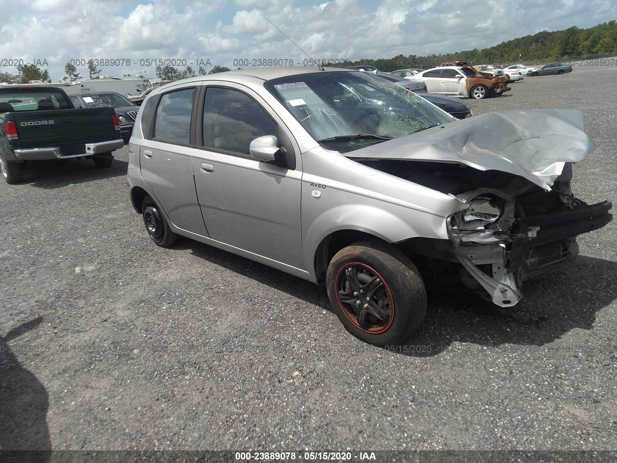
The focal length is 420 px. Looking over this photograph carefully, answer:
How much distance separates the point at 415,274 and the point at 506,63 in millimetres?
85697

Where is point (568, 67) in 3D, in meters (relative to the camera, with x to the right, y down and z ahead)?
(27.46, -17.33, 44.50)

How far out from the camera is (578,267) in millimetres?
3805

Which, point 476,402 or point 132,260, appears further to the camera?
point 132,260

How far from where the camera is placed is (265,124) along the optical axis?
338 centimetres

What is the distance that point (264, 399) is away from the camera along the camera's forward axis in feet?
8.63

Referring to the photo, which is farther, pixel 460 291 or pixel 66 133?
pixel 66 133

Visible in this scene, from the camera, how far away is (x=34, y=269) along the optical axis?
479 cm

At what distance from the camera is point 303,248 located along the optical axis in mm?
3246

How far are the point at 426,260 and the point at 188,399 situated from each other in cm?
188

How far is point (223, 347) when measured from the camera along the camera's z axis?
3162 mm

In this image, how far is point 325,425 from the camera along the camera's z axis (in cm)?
240

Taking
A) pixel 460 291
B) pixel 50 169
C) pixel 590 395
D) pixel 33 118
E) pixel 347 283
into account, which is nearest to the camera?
pixel 590 395

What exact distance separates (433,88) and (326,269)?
19.1m

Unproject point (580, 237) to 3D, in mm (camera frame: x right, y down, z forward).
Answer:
(2825, 58, 4371)

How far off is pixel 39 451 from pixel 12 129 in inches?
306

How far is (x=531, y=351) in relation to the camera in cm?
281

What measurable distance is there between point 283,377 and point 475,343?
1359 millimetres

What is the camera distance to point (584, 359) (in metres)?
2.69

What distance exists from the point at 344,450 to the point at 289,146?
2074 millimetres

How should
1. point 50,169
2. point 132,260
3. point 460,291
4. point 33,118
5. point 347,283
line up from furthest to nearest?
1. point 50,169
2. point 33,118
3. point 132,260
4. point 460,291
5. point 347,283

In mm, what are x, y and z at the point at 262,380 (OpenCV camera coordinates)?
(-307, 986, 2787)

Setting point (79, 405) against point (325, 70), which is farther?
point (325, 70)
